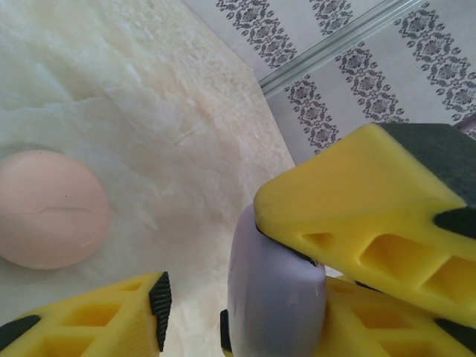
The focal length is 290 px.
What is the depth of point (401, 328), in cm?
6.2
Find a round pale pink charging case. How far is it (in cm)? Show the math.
Location: (55, 212)
Opposite edges: (55, 152), (55, 268)
Size in pixels = 268 - 152 = 116 px
True size ≈ 4.8 cm
Depth = focal length × true size / size in pixels = 290 × 4.8 / 116 = 12.0 cm
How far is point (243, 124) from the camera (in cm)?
43.6
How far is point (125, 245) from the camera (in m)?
0.157
